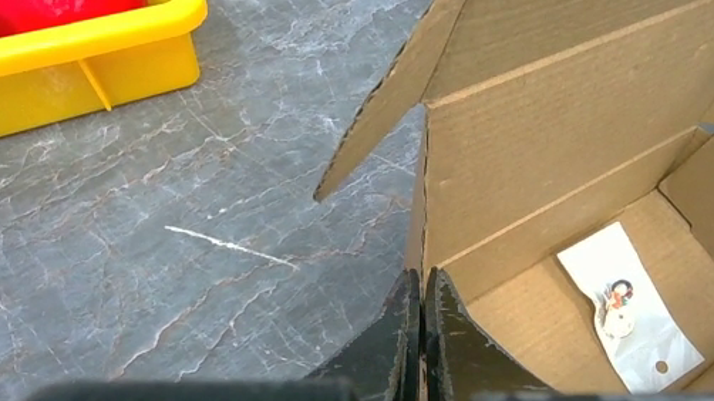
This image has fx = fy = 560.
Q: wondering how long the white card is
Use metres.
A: 0.078 meters.
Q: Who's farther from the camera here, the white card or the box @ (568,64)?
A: The white card.
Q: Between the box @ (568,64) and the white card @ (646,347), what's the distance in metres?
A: 0.169 meters.
